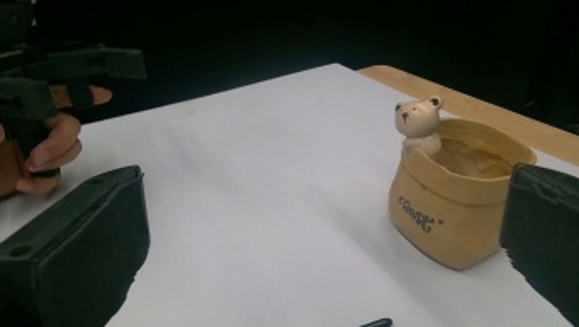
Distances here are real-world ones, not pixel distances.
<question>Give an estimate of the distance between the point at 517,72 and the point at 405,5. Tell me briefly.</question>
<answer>Just about 48.6 cm.</answer>
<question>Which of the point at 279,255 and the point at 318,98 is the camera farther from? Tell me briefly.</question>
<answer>Looks like the point at 318,98.</answer>
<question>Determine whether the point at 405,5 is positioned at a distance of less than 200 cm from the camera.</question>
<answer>Yes.</answer>
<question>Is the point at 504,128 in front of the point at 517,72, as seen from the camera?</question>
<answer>Yes.</answer>
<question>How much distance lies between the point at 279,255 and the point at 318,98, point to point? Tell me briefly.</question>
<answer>Around 28.4 cm, point to point.</answer>
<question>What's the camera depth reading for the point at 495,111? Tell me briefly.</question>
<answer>Depth: 47.6 cm.</answer>
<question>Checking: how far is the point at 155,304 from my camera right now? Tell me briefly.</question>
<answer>Roughly 23.8 cm.</answer>
